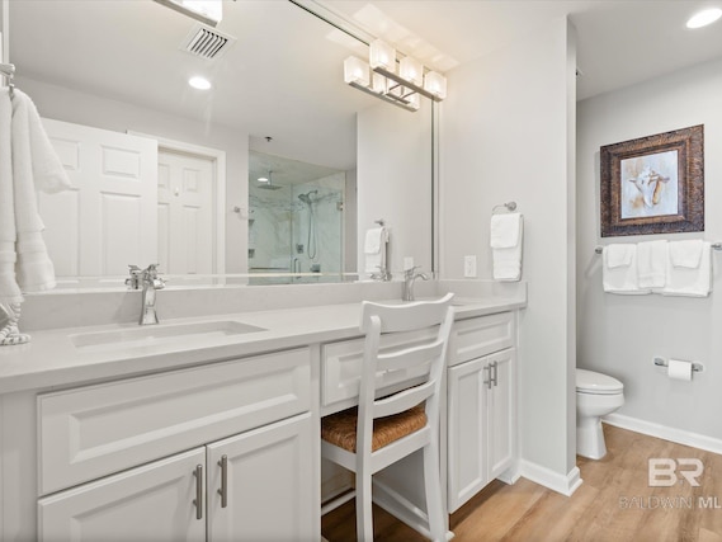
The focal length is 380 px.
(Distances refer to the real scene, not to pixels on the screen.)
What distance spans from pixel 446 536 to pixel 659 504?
41.9 inches

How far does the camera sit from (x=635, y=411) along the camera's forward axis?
2486 millimetres

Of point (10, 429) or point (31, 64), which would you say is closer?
point (10, 429)

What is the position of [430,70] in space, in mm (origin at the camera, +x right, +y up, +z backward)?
(435, 1243, -2338)

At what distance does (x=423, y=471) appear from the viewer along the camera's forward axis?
1.46m

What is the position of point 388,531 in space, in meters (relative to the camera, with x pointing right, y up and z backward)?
(0.12, -1.06, -1.54)

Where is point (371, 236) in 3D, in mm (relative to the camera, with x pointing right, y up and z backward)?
(59, 192, -2122)

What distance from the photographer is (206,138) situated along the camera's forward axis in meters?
1.51

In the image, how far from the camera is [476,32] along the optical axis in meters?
1.99

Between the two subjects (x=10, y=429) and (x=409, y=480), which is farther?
(x=409, y=480)

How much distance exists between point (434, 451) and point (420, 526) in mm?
413

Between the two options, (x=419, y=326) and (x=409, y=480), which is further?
(x=409, y=480)

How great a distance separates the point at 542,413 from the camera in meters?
1.93

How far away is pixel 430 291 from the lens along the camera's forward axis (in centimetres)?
237

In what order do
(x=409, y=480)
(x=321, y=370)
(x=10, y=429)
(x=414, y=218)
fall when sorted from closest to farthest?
(x=10, y=429)
(x=321, y=370)
(x=409, y=480)
(x=414, y=218)

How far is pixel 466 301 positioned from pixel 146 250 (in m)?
1.58

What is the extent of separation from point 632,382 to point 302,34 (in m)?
2.88

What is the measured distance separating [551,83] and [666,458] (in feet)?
7.11

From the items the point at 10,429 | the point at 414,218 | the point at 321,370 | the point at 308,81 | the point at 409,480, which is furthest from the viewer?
the point at 414,218

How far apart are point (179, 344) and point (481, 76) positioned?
7.15ft

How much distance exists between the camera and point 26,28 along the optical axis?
3.78 ft

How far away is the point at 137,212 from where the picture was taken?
1341 mm

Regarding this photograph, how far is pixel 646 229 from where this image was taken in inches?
95.1
